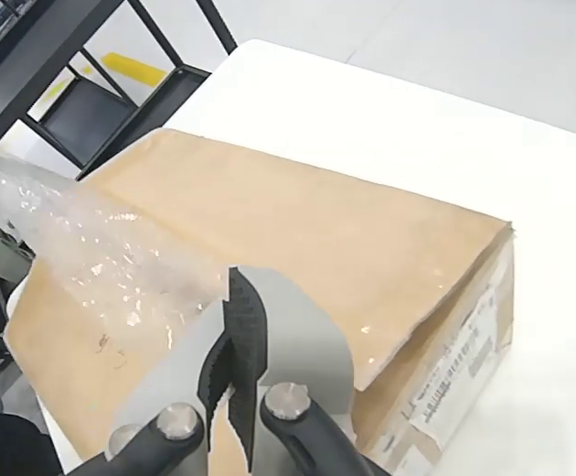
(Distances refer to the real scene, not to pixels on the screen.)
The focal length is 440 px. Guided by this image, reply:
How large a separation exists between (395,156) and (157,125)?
2.593 ft

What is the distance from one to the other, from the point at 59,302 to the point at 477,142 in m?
0.40

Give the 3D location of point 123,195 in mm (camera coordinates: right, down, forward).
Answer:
(-130, -29, 339)

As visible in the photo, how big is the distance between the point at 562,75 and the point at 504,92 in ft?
0.44

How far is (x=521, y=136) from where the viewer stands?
421 millimetres

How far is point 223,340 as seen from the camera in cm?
10.3

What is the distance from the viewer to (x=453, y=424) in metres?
0.30

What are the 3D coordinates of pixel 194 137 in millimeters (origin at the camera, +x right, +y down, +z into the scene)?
(-77, -76, 357)

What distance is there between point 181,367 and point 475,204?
0.37 meters

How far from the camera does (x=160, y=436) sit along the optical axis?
0.08m

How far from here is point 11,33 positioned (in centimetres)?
89.6

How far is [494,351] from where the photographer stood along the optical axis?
11.58 inches

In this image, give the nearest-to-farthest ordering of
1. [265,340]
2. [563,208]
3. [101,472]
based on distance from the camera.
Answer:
[101,472], [265,340], [563,208]

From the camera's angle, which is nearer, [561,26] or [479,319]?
[479,319]

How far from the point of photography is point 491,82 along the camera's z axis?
3.937ft

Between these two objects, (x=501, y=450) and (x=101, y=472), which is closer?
(x=101, y=472)

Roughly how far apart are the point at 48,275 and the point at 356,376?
0.30m

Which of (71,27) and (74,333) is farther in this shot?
(71,27)

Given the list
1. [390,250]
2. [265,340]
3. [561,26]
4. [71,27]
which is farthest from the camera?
[561,26]

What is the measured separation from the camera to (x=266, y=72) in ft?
2.12

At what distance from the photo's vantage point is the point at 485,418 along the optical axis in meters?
0.32

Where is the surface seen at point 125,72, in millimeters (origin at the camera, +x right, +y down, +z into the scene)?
(-782, -766, 2095)

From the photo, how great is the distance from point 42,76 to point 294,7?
1.29 m
